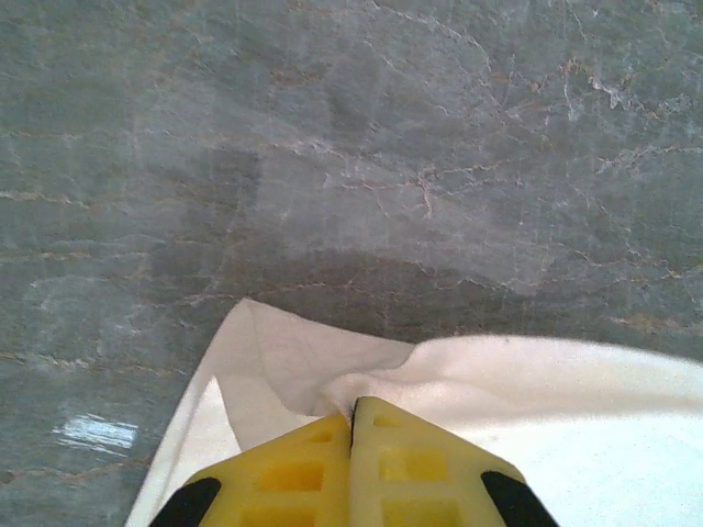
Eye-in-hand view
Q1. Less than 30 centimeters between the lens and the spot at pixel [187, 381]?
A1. yes

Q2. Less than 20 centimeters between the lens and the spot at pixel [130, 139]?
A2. yes

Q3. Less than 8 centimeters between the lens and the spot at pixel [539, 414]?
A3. no

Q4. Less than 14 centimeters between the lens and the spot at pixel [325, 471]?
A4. yes

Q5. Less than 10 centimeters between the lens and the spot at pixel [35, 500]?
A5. no

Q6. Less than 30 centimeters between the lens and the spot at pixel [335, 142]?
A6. yes

